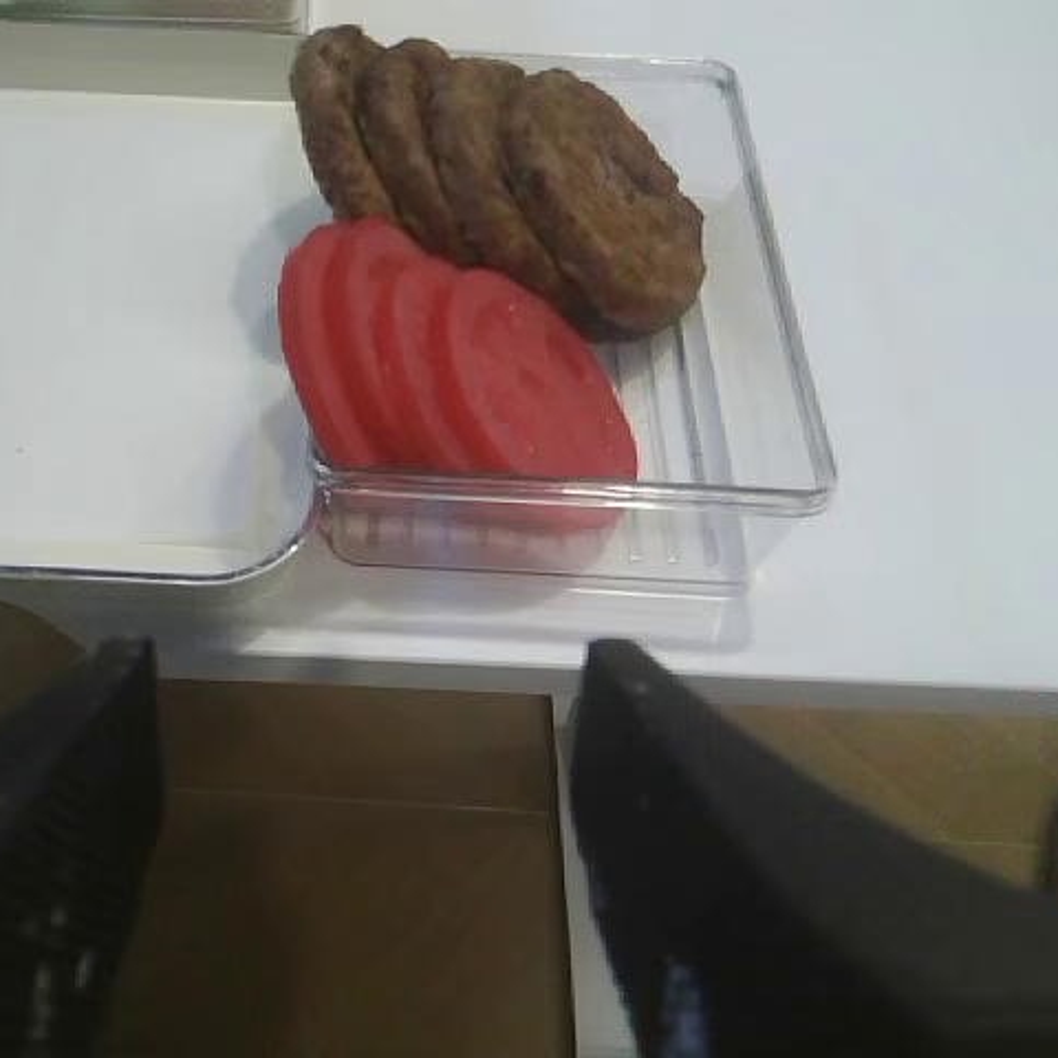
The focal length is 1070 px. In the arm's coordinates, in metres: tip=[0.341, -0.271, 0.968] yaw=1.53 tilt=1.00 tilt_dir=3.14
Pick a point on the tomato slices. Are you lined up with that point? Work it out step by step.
Tomato slices: at (457, 375)
Spot straight below the gripper: (399, 982)
Offset right in the picture ≈ 0.018 m
Offset up in the picture ≈ 0.133 m
Picture right, in the arm's axes = (cos(yaw), sin(yaw)) = (cos(1.53), sin(1.53)) = (0.041, 0.999)
Picture up, in the arm's axes = (-sin(yaw), cos(yaw)) = (-0.999, 0.041)
Move = offset right · picture right + offset up · picture up = 0.018 · (0.041, 0.999) + 0.133 · (-0.999, 0.041) = (-0.132, 0.023) m
Goal = tip + move = (0.341, -0.271) + (-0.132, 0.023) = (0.209, -0.248) m
Distance to move = √((-0.132)² + 0.023²) = 0.134 m
Lined up (within 0.02 m)? 0.134 ≥ 0.02, so no
